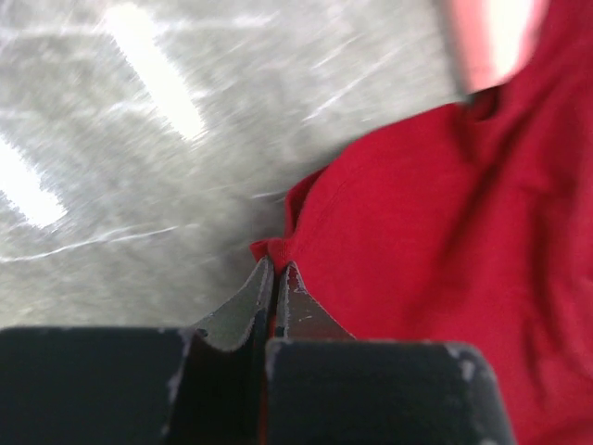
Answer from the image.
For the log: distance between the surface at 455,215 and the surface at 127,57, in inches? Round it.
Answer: about 10 inches
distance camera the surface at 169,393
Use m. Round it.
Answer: about 0.03 meters
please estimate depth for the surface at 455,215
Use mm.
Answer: about 290 millimeters
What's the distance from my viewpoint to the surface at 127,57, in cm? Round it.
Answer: about 18 centimeters
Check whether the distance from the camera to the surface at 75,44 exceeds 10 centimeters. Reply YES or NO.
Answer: YES
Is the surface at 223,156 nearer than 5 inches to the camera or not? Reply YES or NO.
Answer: NO
